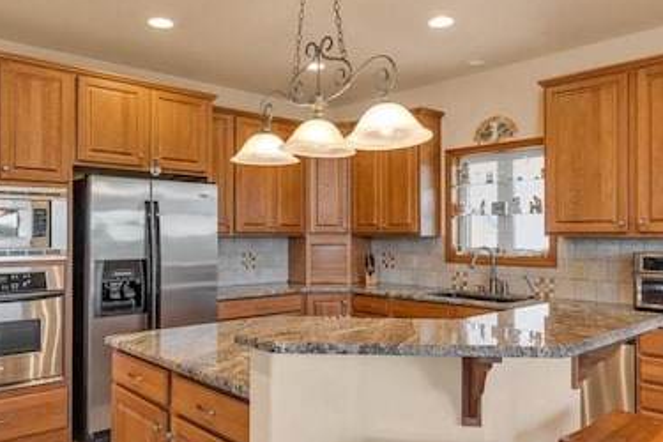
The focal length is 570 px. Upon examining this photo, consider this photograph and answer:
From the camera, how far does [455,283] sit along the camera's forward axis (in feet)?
15.7

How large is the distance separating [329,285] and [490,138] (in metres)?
1.88

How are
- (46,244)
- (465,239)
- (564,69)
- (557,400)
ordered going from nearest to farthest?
(557,400) < (46,244) < (564,69) < (465,239)

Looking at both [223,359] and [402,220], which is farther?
[402,220]

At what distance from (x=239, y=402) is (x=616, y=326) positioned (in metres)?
1.22

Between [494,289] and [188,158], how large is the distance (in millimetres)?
2481

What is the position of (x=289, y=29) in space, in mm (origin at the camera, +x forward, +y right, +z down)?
(3629, -269, -1216)

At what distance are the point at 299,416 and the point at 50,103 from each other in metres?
2.79

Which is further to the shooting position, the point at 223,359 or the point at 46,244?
the point at 46,244

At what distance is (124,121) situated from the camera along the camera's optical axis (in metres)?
3.82

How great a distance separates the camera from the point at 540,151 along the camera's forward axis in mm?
4343

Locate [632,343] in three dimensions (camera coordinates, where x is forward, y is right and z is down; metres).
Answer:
(3.22, 1.69, 0.69)

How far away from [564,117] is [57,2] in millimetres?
3158

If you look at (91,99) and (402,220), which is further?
(402,220)

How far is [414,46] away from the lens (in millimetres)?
3987

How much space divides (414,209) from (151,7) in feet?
8.33

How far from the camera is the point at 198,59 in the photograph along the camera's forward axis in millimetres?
4284

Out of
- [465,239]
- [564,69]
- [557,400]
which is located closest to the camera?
[557,400]

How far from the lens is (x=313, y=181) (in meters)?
5.16

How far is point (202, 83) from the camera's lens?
495 cm

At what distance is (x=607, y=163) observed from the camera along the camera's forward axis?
11.6ft

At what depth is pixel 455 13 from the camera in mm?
3384

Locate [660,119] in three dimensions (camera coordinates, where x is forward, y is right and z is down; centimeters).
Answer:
(331, 190, -59)
